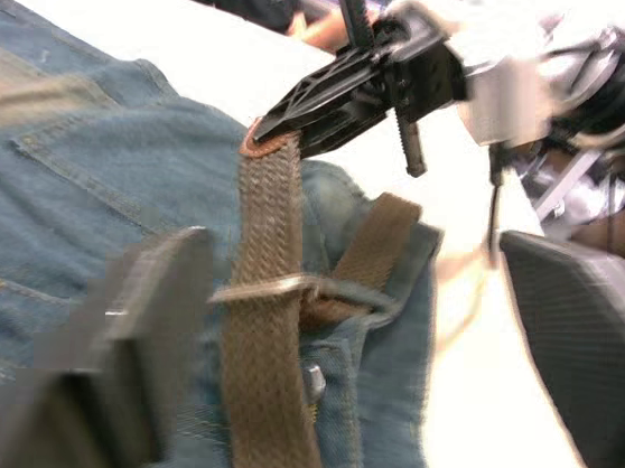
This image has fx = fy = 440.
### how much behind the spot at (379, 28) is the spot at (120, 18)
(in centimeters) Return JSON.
{"estimate_cm": 26.5}

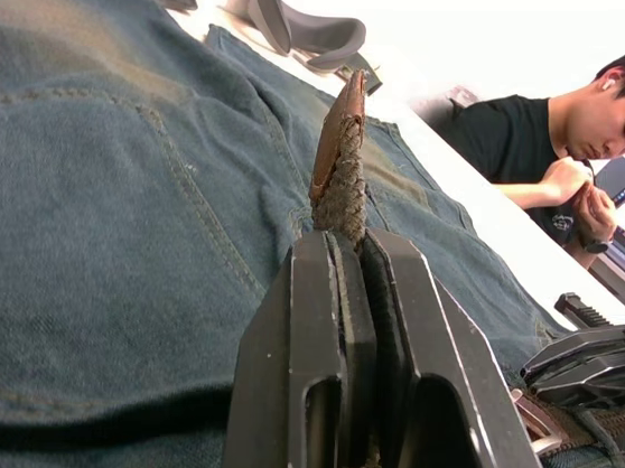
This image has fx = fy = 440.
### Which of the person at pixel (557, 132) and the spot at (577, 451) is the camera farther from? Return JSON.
{"estimate": "person at pixel (557, 132)"}

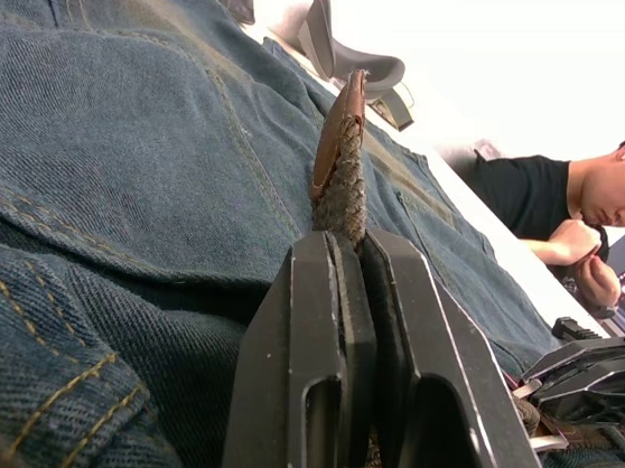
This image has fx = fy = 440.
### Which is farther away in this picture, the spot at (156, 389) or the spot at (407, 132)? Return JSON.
{"estimate": "spot at (407, 132)"}

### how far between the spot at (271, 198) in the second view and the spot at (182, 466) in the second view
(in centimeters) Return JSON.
{"estimate_cm": 15.7}

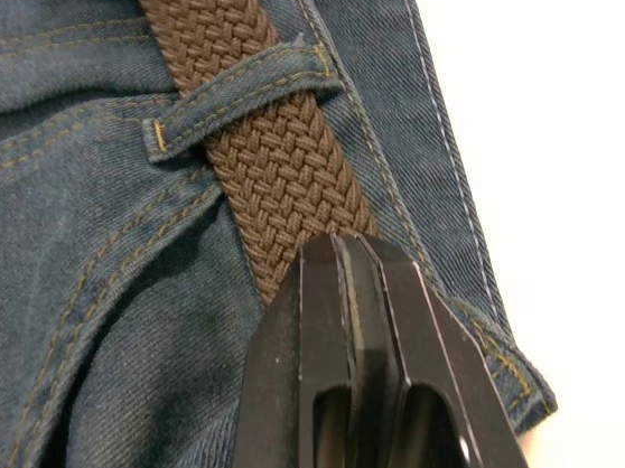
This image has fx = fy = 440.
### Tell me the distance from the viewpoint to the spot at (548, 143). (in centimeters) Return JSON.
{"estimate_cm": 11.4}

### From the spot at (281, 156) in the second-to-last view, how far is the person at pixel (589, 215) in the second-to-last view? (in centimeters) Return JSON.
{"estimate_cm": 99.2}

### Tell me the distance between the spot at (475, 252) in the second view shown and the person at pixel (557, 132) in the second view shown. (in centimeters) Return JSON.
{"estimate_cm": 76.3}

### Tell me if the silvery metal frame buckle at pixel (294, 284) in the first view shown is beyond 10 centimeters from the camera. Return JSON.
{"estimate": true}

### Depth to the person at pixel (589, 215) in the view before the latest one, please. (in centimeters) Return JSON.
{"estimate_cm": 99.3}

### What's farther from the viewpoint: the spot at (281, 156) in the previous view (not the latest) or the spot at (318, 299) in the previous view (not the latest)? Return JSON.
{"estimate": "spot at (281, 156) in the previous view (not the latest)"}

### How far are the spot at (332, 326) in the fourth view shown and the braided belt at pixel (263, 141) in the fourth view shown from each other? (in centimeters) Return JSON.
{"estimate_cm": 5.4}

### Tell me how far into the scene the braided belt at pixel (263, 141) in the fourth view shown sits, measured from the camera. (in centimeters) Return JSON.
{"estimate_cm": 10.1}

